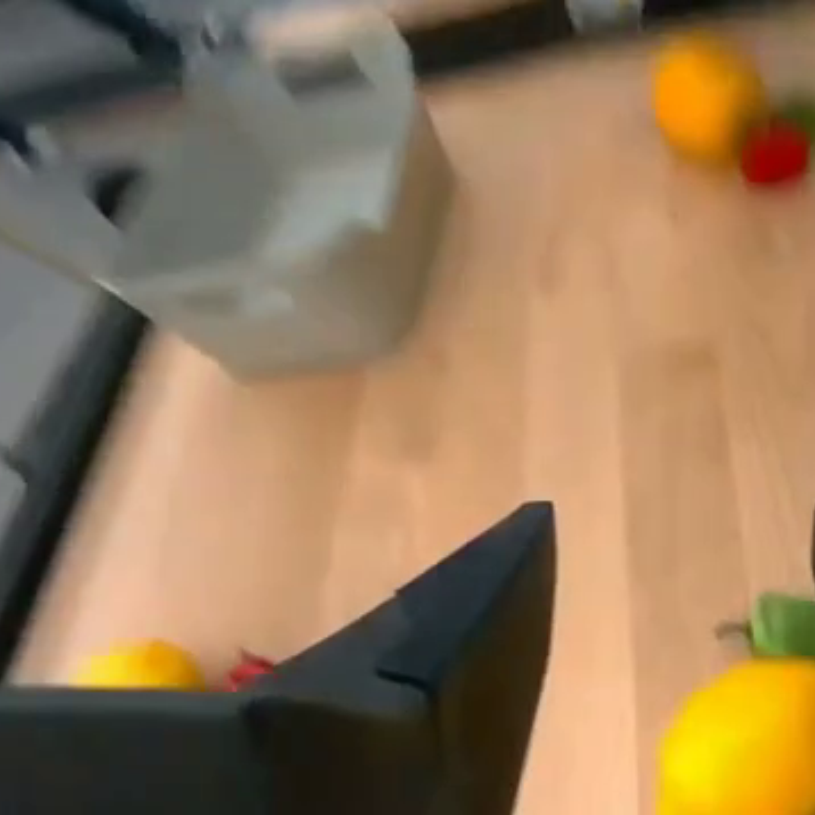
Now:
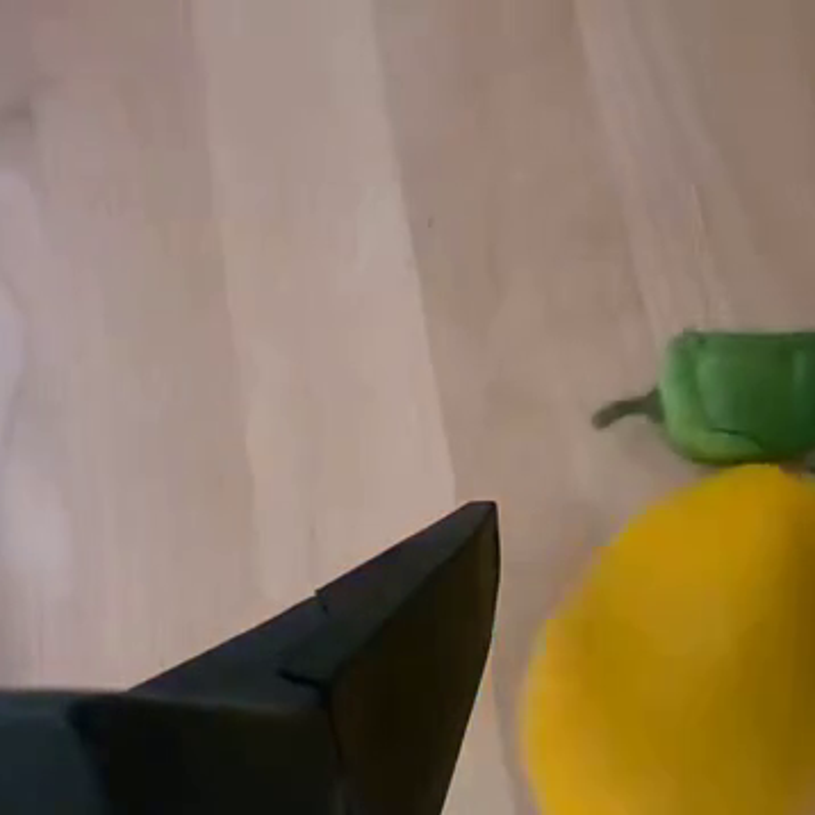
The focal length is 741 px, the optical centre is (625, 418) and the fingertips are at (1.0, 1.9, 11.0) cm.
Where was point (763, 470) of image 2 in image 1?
[801, 663]
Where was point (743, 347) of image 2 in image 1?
[795, 602]
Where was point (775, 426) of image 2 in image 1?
[809, 643]
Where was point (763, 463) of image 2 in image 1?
[801, 659]
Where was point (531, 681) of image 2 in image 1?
[656, 768]
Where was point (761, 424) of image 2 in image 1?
[801, 643]
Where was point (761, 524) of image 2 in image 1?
[794, 684]
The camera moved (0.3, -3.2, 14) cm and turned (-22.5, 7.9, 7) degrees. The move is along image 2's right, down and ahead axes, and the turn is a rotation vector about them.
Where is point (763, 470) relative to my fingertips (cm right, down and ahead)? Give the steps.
Same point in image 1: (801, 663)
Lens distortion: small
With the camera's turn undone = (801, 663) rotated by (22.5, -7.9, -7) degrees = (699, 346)
Disparity in y = 346 − 470 = -124 px
Pixels from centre = 346 − 418 = -72 px
Depth = (focal length × move down − pixels from centre × move ahead) / disparity = (741 × (-3.2) − (-72) × 14) / (-124) = (-2371.2 − (-1008)) / (-124) = -1363.2 / (-124) = 11.0 cm
Right of the camera = (x − centre x) × depth / focal length = (763 − 625) × 11.0 / 741 = 2.0 cm
Down from the camera = (y − centre y) × depth / focal length = (470 − 418) × 11.0 / 741 = 0.8 cm
From the fingertips = (right, down, depth) − fingertips = (2.0, 0.8, 11.0) − (1.0, 1.9, 11.0) = (1.0, -1.1, 0.0) cm
Between the fingers? maybe
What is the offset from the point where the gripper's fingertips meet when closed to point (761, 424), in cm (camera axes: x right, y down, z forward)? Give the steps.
Same point in image 1: (801, 643)
Lens distortion: small
With the camera's turn undone = (801, 643) rotated by (22.5, -7.9, -7) degrees = (698, 328)
Disparity in y = 328 − 424 = -96 px
Pixels from centre = 328 − 418 = -90 px
Depth = (focal length × move down − pixels from centre × move ahead) / disparity = (741 × (-3.2) − (-90) × 14) / (-96) = (-2371.2 − (-1260)) / (-96) = -1111.2 / (-96) = 11.6 cm
Right of the camera = (x − centre x) × depth / focal length = (761 − 625) × 11.6 / 741 = 2.1 cm
Down from the camera = (y − centre y) × depth / focal length = (424 − 418) × 11.6 / 741 = 0.1 cm
From the fingertips = (right, down, depth) − fingertips = (2.1, 0.1, 11.6) − (1.0, 1.9, 11.0) = (1.1, -1.8, 0.6) cm
Between the fingers? maybe
